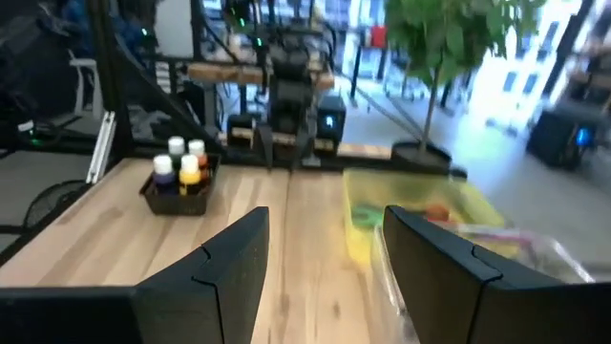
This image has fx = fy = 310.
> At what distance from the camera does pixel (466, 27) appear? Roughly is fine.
Approximately 44 centimeters
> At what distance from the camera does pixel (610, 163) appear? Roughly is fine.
Approximately 291 centimeters
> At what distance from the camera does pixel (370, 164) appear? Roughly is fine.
Approximately 75 centimeters
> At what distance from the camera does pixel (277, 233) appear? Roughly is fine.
Approximately 52 centimeters
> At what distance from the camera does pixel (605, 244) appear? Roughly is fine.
Approximately 205 centimeters
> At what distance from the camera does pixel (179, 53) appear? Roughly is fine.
Approximately 175 centimeters
